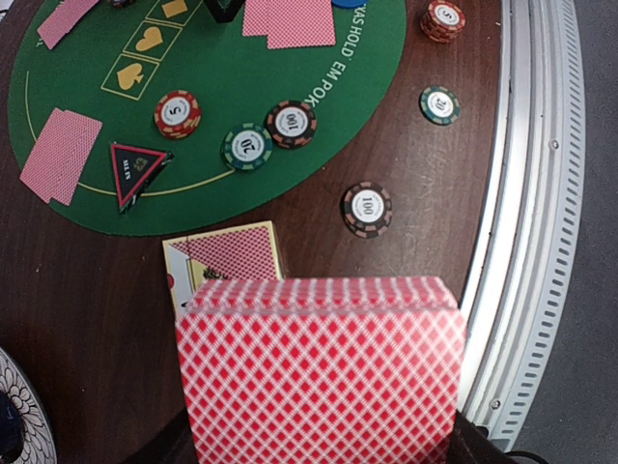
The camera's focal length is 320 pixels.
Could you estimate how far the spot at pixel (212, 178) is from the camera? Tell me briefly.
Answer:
Depth: 25.9 cm.
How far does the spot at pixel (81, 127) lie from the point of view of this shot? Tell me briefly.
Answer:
Approximately 25.3 cm.
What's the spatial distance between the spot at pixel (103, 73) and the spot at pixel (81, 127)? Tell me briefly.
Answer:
Just about 6.1 cm.
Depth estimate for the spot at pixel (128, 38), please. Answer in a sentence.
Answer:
I'd estimate 25.7 cm.
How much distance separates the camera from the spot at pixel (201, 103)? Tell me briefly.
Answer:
Close to 26.0 cm.
